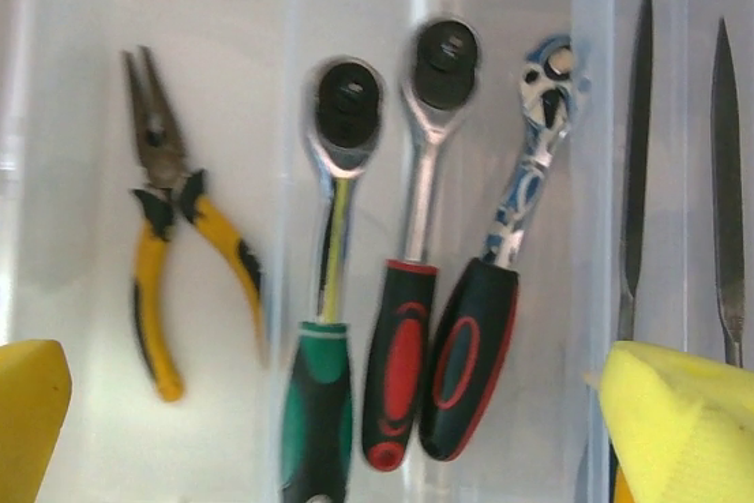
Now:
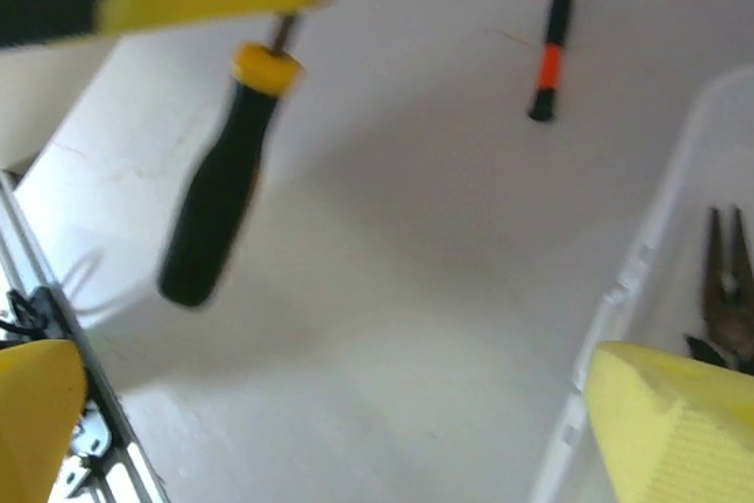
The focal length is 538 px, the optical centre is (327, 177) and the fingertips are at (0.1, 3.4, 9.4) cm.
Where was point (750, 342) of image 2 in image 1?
[179, 176]
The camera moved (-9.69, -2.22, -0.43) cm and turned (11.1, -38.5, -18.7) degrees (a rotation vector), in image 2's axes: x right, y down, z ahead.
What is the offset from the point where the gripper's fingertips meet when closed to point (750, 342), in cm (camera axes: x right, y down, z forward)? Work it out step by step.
In image 1: (179, 176)
Lens distortion: small
Without the rotation = (179, 176) rotated by (-11.1, 38.5, 18.7) degrees = (541, 299)
Parallax in x = 541 − 750 = -209 px
Pixels from centre = 541 − 327 = 214 px
Depth = (focal length × move right − pixels from centre × move ahead) / parallax = (538 × (-9.69) − 214 × (-0.43)) / (-209) = (-5213.22 − (-92.02)) / (-209) = -5121.2 / (-209) = 24.5 cm
Right of the camera ≈ 19.5 cm
Down from the camera ≈ 7.6 cm
Offset = (right, down, depth) − fingertips = (19.5, 7.6, 24.5) − (0.1, 3.4, 9.4) = (19.4, 4.2, 15.1) cm
Between the fingers? no
